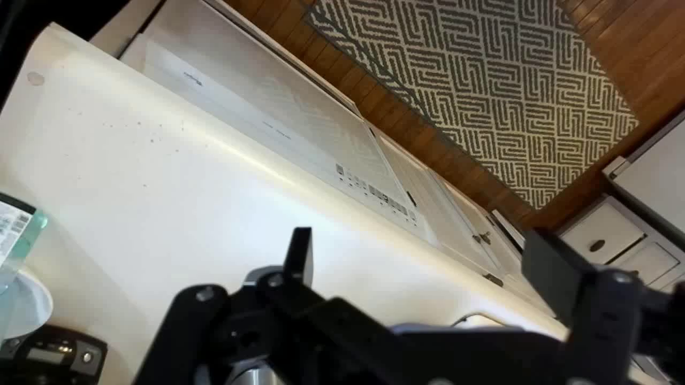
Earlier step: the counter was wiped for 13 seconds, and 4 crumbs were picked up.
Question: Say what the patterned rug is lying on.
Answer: The patterned rug is lying on a brown wooden floor.

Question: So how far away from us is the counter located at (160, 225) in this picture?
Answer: It's about 0.48 meters away.

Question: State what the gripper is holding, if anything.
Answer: The gripper doesn't appear to be holding anything.

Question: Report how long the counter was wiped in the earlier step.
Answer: 13 seconds

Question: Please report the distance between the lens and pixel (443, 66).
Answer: Around 1.46 meters.

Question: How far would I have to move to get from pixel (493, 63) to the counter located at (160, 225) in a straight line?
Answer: It's about 1.41 meters.

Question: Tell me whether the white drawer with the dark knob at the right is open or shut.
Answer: Shut

